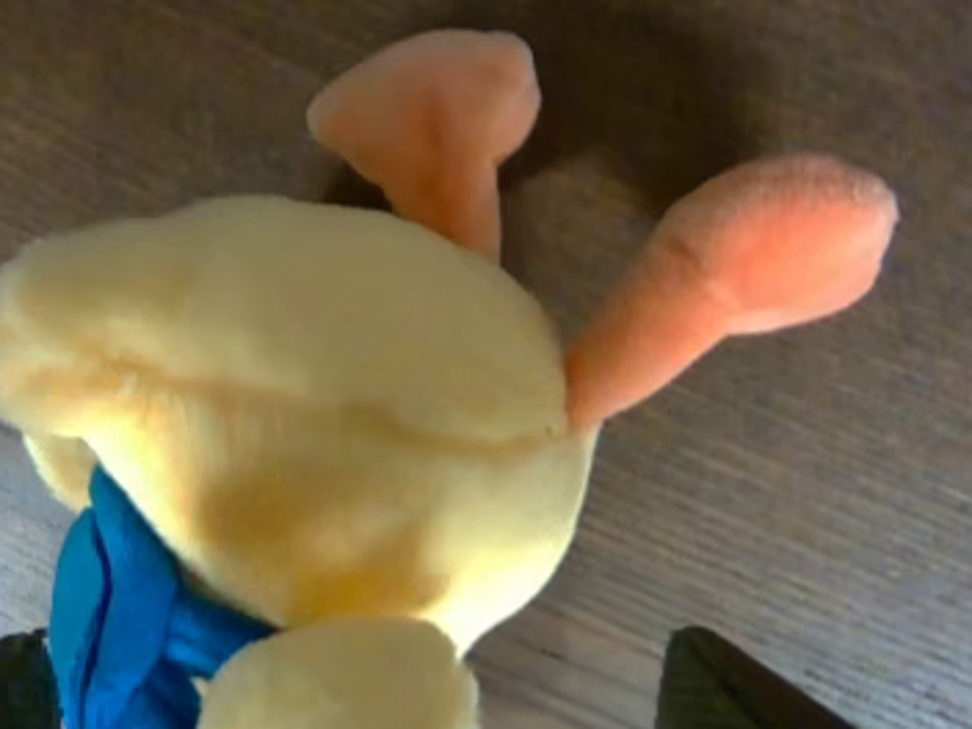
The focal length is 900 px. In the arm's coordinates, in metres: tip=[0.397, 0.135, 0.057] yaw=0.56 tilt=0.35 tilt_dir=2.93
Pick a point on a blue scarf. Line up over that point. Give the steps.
Blue scarf: pixel (128, 642)
Spot straight below the gripper: (359, 681)
Gap right in the picture: about -0.032 m
Gap up in the picture: about -0.004 m
Picture right, in the arm's axes = (cos(yaw), sin(yaw)) = (cos(0.56), sin(0.56)) = (0.847, 0.531)
Picture up, in the arm's axes = (-sin(yaw), cos(yaw)) = (-0.531, 0.847)
Move = gap right * picture right + gap up * picture up = -0.032 * (0.847, 0.531) + (-0.004) * (-0.531, 0.847) = (-0.025, -0.020) m
Goal = tip + move = (0.397, 0.135) + (-0.025, -0.020) = (0.372, 0.115) m
Length of the move = sqrt((-0.025)^2 + (-0.020)^2) = 0.032 m
Lined up already (within 0.02 m)? 0.032 >= 0.02, so no
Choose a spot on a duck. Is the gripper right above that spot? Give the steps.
Duck: pixel (307, 457)
Spot straight below the gripper: (359, 681)
Gap right in the picture: about -0.009 m
Gap up in the picture: about 0.022 m
Picture right, in the arm's axes = (cos(yaw), sin(yaw)) = (cos(0.56), sin(0.56)) = (0.847, 0.531)
Picture up, in the arm's axes = (-sin(yaw), cos(yaw)) = (-0.531, 0.847)
Move = gap right * picture right + gap up * picture up = -0.009 * (0.847, 0.531) + 0.022 * (-0.531, 0.847) = (-0.019, 0.014) m
Goal = tip + move = (0.397, 0.135) + (-0.019, 0.014) = (0.378, 0.149) m
Length of the move = sqrt((-0.019)^2 + 0.014^2) = 0.024 m
Lined up (within 0.02 m)? 0.024 >= 0.02, so no
